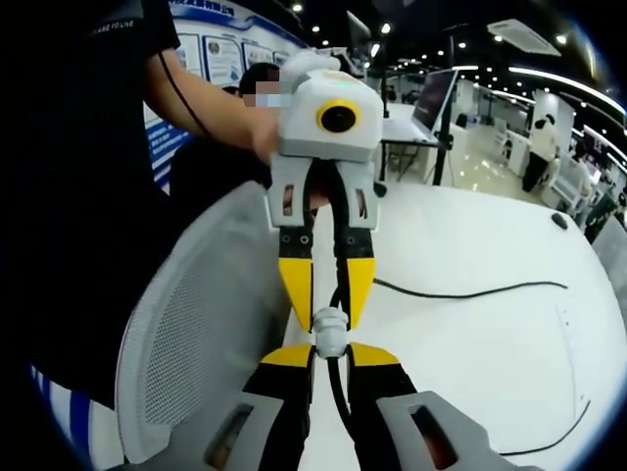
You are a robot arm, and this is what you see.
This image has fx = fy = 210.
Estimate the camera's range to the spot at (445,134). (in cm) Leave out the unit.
55.7
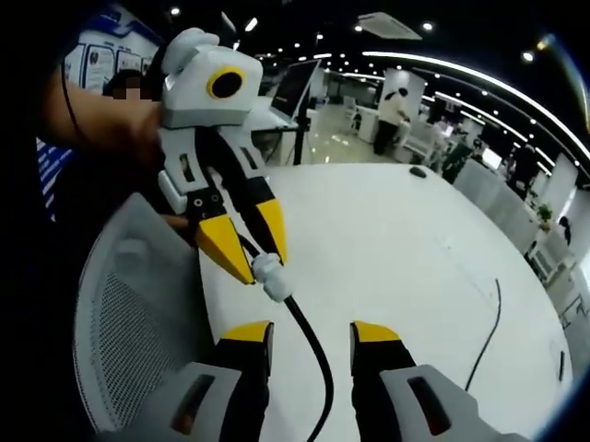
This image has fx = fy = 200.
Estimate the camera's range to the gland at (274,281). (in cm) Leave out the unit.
11.4
